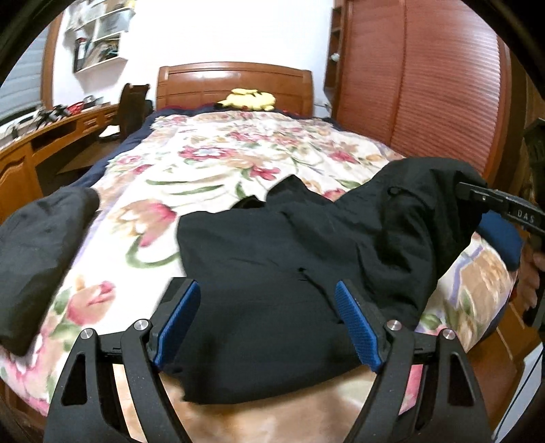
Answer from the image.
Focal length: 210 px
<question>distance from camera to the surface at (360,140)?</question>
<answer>Approximately 93 centimeters.</answer>
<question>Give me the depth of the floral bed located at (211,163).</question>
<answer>Looks like 59 centimeters.</answer>
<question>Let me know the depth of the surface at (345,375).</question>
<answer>16 centimeters from the camera.</answer>
